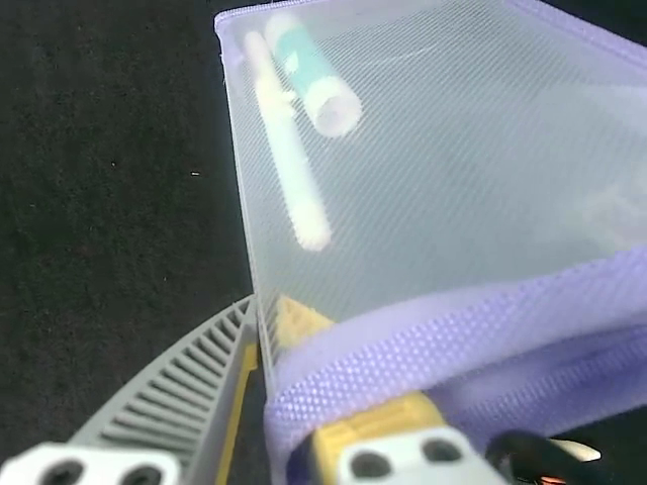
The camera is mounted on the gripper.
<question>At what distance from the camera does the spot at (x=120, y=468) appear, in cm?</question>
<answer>Roughly 6 cm from the viewpoint.</answer>
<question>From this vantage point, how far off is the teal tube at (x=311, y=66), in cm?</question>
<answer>20 cm, roughly.</answer>
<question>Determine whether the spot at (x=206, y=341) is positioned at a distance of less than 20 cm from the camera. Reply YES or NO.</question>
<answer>YES</answer>
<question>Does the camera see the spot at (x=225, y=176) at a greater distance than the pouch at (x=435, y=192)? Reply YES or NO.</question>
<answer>YES</answer>
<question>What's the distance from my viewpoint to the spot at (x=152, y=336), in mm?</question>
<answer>260 mm or so.</answer>
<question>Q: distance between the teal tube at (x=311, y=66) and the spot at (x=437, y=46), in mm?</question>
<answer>56 mm</answer>
